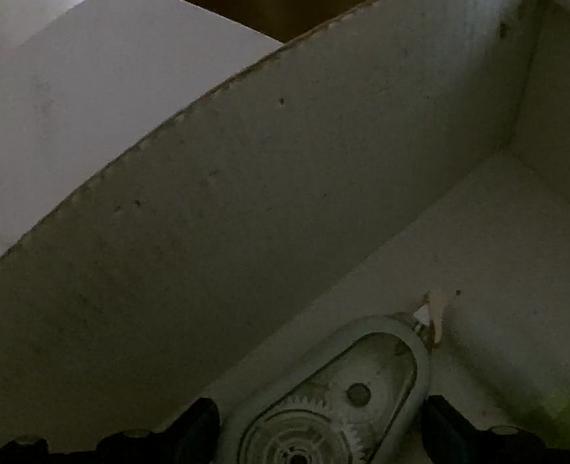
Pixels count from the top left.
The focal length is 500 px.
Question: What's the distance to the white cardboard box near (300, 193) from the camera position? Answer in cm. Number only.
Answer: 13.8

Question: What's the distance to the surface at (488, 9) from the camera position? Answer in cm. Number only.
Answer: 12.8

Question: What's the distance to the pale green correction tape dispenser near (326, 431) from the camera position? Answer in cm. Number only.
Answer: 14.2

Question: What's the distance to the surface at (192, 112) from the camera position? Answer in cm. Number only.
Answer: 9.7

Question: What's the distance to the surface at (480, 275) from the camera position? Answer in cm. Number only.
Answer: 17.9

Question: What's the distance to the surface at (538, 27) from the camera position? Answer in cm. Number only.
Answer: 14.6

